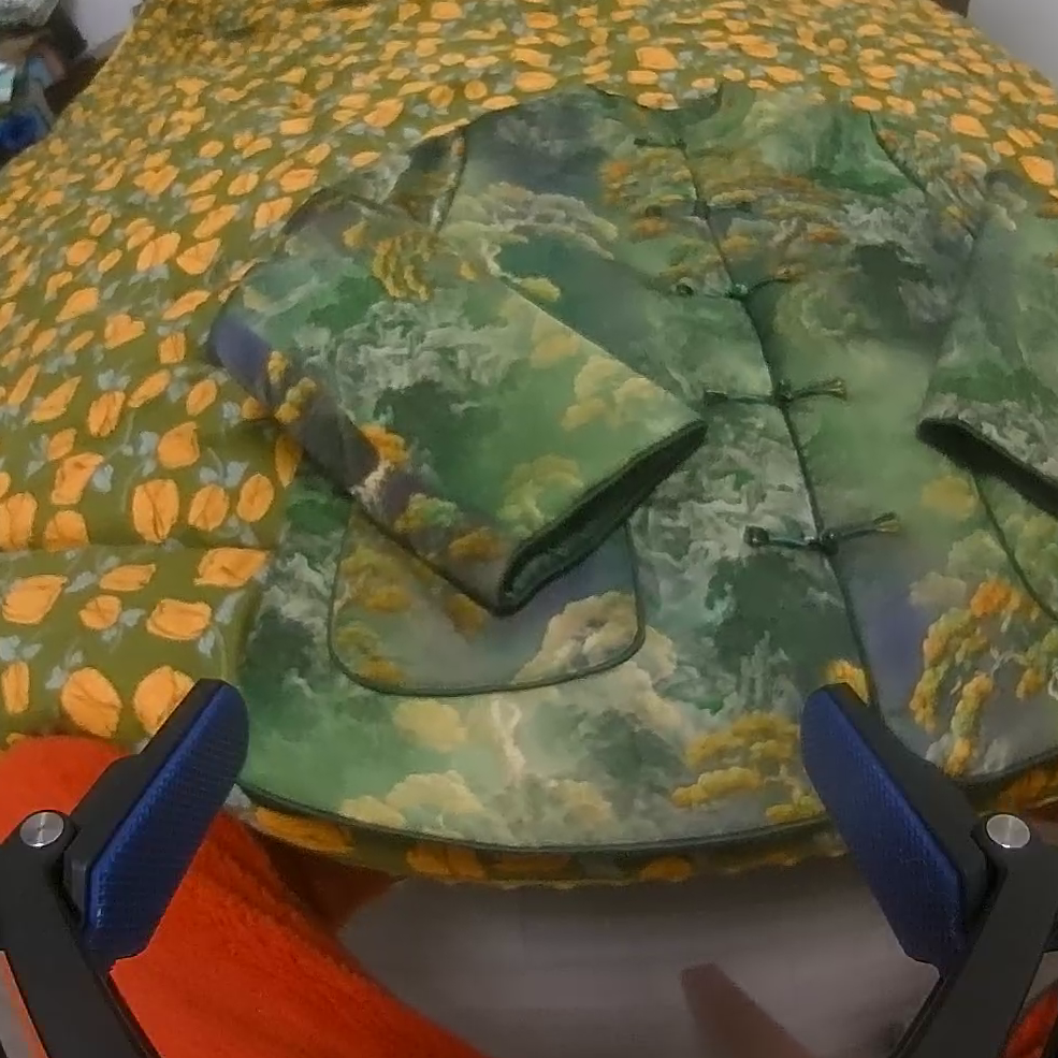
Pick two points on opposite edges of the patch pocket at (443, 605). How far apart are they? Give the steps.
Physical size ≈ 14.5 cm
Edges: (333, 598), (642, 620)
Size in the image = sqrt((642 - 333)^2 + (620 - 598)^2) = 310 px
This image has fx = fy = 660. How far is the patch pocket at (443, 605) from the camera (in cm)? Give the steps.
Depth = focal length * physical size / size in the image = 660 * 14.5 / 310 = 30.9 cm
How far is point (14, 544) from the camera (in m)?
0.390
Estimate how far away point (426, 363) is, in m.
0.369
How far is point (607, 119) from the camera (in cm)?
52.0
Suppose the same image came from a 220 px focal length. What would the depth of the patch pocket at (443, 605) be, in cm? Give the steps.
Depth = focal length * physical size / size in the image = 220 * 14.5 / 310 = 10.3 cm
